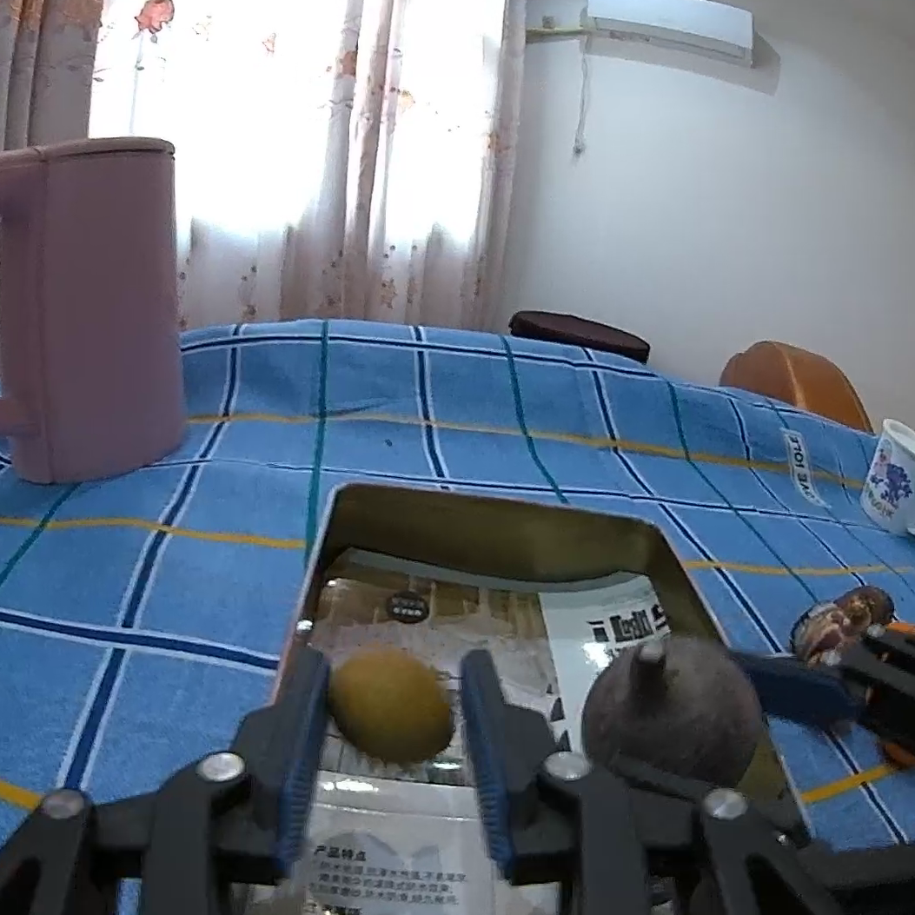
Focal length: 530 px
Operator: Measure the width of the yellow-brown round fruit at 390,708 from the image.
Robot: 2.3 cm
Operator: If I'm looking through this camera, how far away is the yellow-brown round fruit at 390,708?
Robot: 10.2 cm
